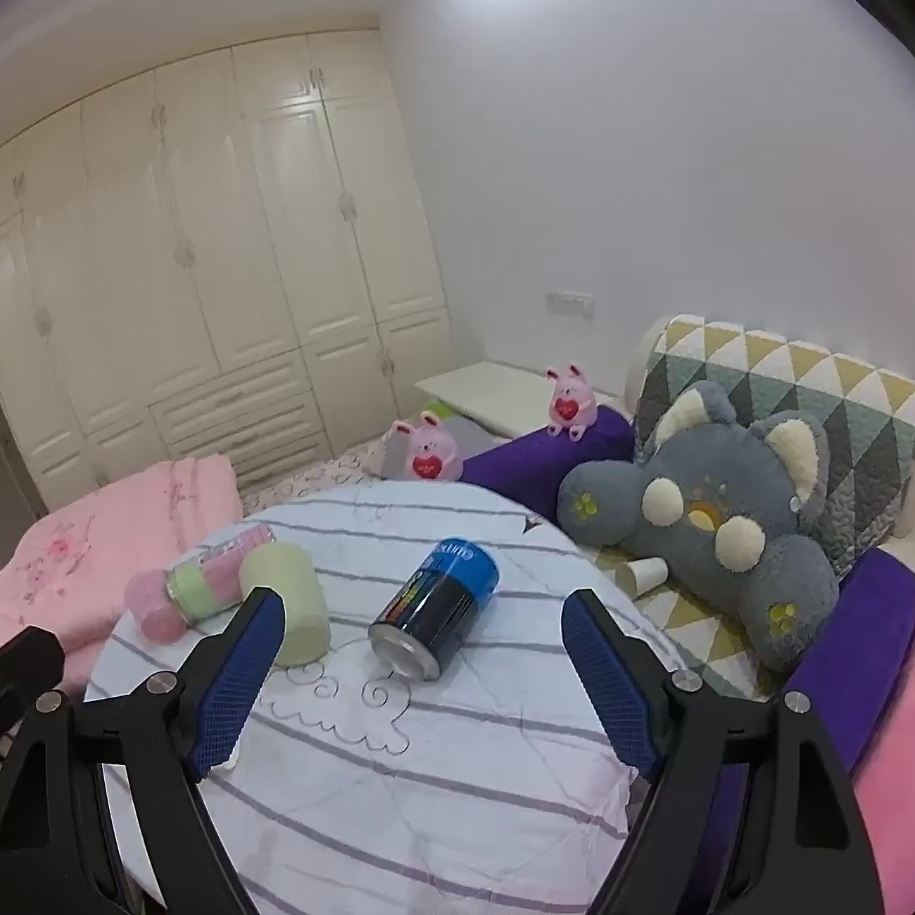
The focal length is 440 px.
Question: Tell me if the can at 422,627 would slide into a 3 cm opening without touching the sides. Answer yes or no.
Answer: no

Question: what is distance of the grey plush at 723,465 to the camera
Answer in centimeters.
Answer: 61.4 cm

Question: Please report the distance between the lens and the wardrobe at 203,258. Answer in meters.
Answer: 1.606 m

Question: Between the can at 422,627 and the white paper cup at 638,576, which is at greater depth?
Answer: the white paper cup

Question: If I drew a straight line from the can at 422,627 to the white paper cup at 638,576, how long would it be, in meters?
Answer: 0.583 m

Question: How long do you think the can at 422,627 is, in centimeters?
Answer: 12.0 cm

